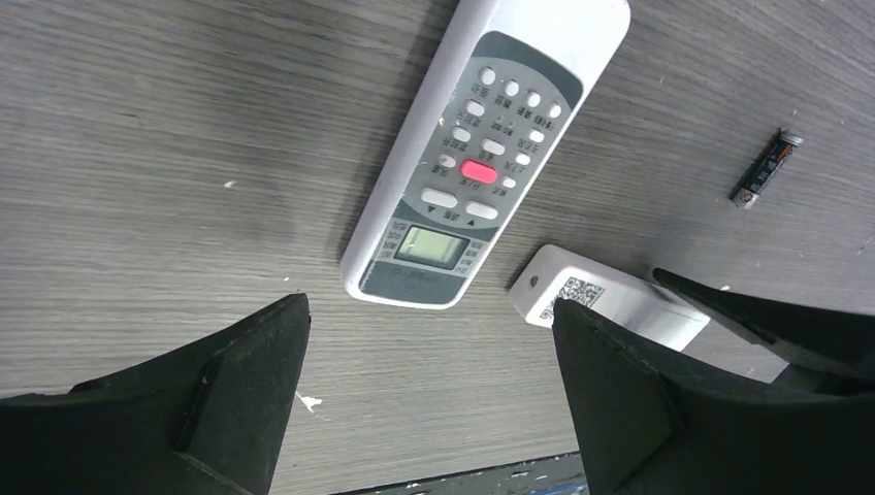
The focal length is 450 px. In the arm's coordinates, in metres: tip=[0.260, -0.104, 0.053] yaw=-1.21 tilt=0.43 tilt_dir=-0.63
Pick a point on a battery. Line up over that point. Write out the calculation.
Battery: at (773, 159)
Spot straight below the gripper: (405, 260)
Gap right in the picture ≈ 0.201 m
Gap up in the picture ≈ 0.005 m
Picture right, in the arm's axes = (cos(yaw), sin(yaw)) = (cos(-1.21), sin(-1.21)) = (0.353, -0.936)
Picture up, in the arm's axes = (-sin(yaw), cos(yaw)) = (0.936, 0.353)
Move = gap right * picture right + gap up * picture up = 0.201 * (0.353, -0.936) + 0.005 * (0.936, 0.353) = (0.076, -0.186) m
Target = tip + move = (0.260, -0.104) + (0.076, -0.186) = (0.336, -0.290) m
Length of the move = sqrt(0.076^2 + (-0.186)^2) = 0.201 m
Lined up before moving (within 0.02 m)? 0.201 >= 0.02, so no
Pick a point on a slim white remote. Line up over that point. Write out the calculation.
Slim white remote: at (526, 51)
Spot straight below the gripper: (405, 260)
Gap right in the picture ≈ 0.041 m
Gap up in the picture ≈ 0.071 m
Picture right, in the arm's axes = (cos(yaw), sin(yaw)) = (cos(-1.21), sin(-1.21)) = (0.353, -0.936)
Picture up, in the arm's axes = (-sin(yaw), cos(yaw)) = (0.936, 0.353)
Move = gap right * picture right + gap up * picture up = 0.041 * (0.353, -0.936) + 0.071 * (0.936, 0.353) = (0.081, -0.013) m
Target = tip + move = (0.260, -0.104) + (0.081, -0.013) = (0.341, -0.117) m
Length of the move = sqrt(0.081^2 + (-0.013)^2) = 0.082 m
Lined up before moving (within 0.02 m)? 0.082 >= 0.02, so no
